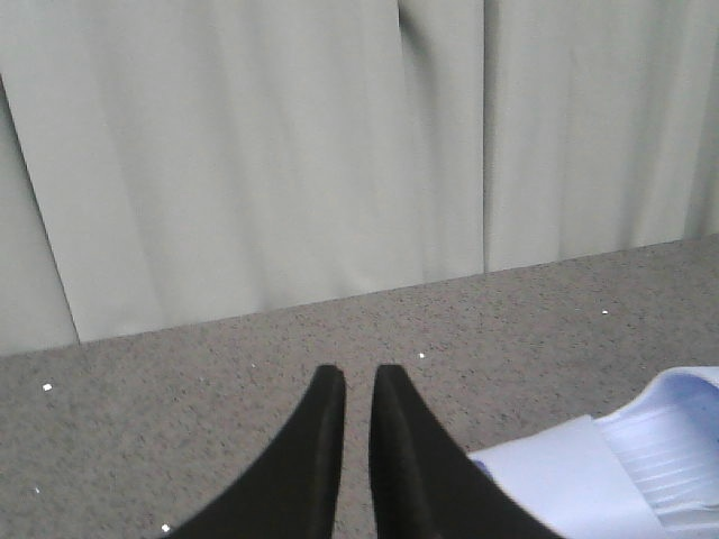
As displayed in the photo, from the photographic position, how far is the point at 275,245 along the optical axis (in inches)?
22.15

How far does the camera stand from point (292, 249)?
0.569m

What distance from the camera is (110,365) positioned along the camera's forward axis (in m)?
0.523

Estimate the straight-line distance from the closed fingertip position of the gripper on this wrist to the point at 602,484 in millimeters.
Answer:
264

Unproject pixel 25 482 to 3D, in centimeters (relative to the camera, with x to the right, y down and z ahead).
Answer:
(-24.6, 17.2, 41.0)

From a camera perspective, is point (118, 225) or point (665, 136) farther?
point (665, 136)

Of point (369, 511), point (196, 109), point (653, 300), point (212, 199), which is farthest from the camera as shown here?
point (653, 300)

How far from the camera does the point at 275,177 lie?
532mm

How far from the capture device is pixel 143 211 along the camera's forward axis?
1.668ft

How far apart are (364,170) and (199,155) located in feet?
0.511

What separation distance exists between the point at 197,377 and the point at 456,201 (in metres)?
0.308

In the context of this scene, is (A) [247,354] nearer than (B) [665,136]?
Yes

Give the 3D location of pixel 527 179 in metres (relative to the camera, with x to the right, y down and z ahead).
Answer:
(0.176, -0.072, 0.584)

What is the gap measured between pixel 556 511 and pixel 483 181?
0.343 m

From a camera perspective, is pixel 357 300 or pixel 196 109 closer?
pixel 196 109

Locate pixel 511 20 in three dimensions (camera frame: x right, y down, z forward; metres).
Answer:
(0.138, -0.207, 0.510)

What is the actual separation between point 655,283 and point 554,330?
5.90 inches

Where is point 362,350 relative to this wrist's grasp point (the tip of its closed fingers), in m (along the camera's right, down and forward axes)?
(0.002, 0.065, 0.407)

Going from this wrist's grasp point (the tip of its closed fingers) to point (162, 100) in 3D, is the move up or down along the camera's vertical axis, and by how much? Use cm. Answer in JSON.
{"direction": "up", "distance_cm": 15.8}

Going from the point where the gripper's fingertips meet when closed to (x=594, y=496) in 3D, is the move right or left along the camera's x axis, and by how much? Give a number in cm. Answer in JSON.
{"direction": "right", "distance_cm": 13.1}

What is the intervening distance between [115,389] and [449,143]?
15.17 inches

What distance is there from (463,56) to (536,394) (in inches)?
12.03

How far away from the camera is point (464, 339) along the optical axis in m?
0.530

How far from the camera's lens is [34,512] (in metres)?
0.386

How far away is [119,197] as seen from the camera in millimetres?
497

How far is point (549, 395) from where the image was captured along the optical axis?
460mm

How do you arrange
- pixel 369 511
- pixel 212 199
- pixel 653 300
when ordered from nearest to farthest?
pixel 369 511 → pixel 212 199 → pixel 653 300
